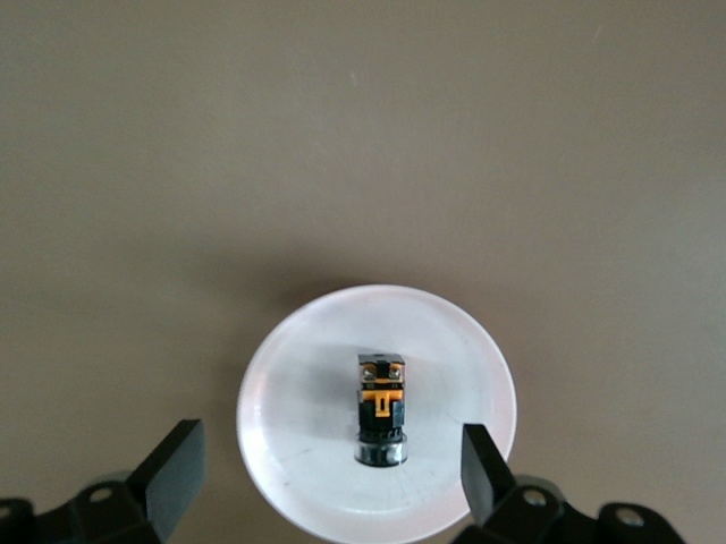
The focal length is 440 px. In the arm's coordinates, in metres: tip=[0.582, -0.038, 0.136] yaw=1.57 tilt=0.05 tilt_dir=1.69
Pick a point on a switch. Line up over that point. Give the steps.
Switch: at (381, 408)
Spot straight below the gripper: (339, 340)
Error right in the picture ≈ 0.025 m
Error up in the picture ≈ -0.036 m
Picture right, in the arm's axes = (cos(yaw), sin(yaw)) = (cos(1.57), sin(1.57)) = (0.001, 1.000)
Picture up, in the arm's axes = (-sin(yaw), cos(yaw)) = (-1.000, 0.001)
Move = error right × picture right + error up × picture up = 0.025 × (0.001, 1.000) + (-0.036) × (-1.000, 0.001) = (0.036, 0.025) m
Goal = tip + move = (0.582, -0.038) + (0.036, 0.025) = (0.618, -0.013) m
Length of the move = √(0.036² + 0.025²) = 0.044 m
Lined up to begin with (within 0.02 m)? 0.044 ≥ 0.02, so no
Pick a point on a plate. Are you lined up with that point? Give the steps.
Plate: at (295, 455)
Spot straight below the gripper: (339, 340)
Error right in the picture ≈ -0.033 m
Error up in the picture ≈ -0.083 m
Picture right, in the arm's axes = (cos(yaw), sin(yaw)) = (cos(1.57), sin(1.57)) = (0.001, 1.000)
Picture up, in the arm's axes = (-sin(yaw), cos(yaw)) = (-1.000, 0.001)
Move = error right × picture right + error up × picture up = -0.033 × (0.001, 1.000) + (-0.083) × (-1.000, 0.001) = (0.083, -0.033) m
Goal = tip + move = (0.582, -0.038) + (0.083, -0.033) = (0.665, -0.071) m
Length of the move = √(0.083² + (-0.033)²) = 0.089 m
Lined up (within 0.02 m)? 0.089 ≥ 0.02, so no
